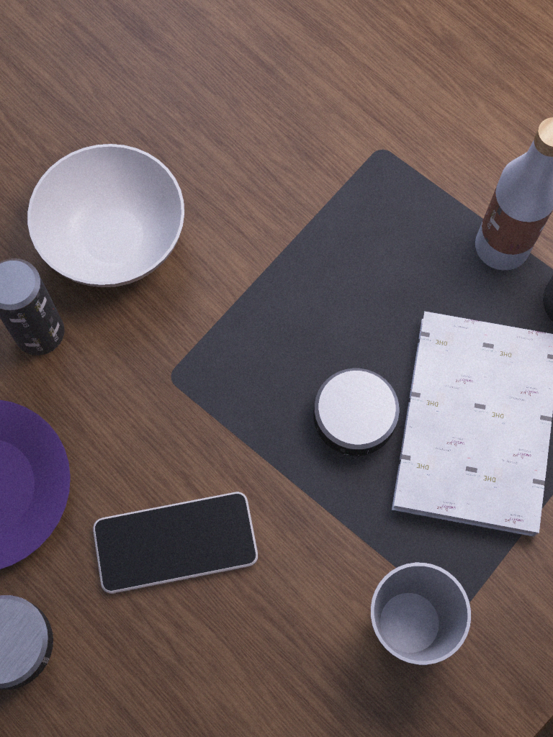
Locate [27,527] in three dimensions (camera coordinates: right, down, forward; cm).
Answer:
(-24.5, 15.7, 106.6)

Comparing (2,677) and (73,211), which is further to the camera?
(73,211)

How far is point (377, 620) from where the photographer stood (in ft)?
3.301

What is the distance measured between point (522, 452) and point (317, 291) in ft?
0.895

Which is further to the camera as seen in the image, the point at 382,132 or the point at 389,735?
the point at 382,132

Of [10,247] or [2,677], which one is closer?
[2,677]

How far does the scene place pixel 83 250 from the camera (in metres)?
1.170

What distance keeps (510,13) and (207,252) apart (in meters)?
0.468

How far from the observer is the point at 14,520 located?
3.525ft

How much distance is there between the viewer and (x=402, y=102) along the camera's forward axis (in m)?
1.237

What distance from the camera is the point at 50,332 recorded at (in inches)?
43.07

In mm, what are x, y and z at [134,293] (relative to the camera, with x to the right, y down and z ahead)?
(-152, -80, 1159)

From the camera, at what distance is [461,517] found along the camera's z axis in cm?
105.9

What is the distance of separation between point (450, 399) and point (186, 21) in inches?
21.65

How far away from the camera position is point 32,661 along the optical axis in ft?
3.283

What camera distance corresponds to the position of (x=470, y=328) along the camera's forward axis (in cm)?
112.3

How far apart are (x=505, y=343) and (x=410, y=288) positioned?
11.8cm
